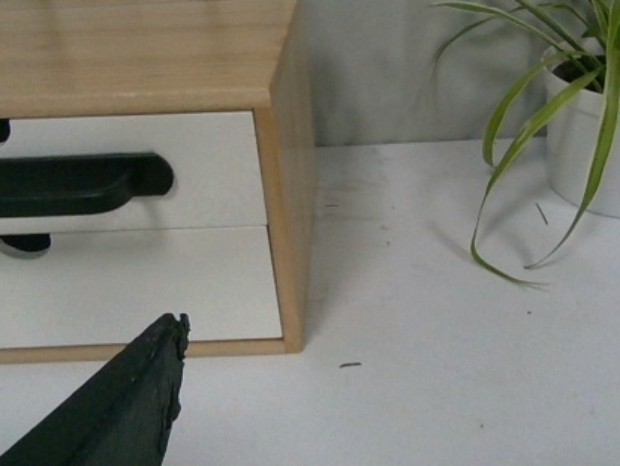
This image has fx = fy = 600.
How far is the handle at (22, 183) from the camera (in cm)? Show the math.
True size: about 3.6 cm
Endpoints: (22, 158), (24, 217)
Size in pixels = sqrt((24 - 22)^2 + (217 - 158)^2) = 59 px
Depth = focal length * true size / size in pixels = 600 * 3.6 / 59 = 36.6 cm
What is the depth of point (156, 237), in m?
0.385
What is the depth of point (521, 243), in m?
0.555
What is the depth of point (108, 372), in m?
0.083
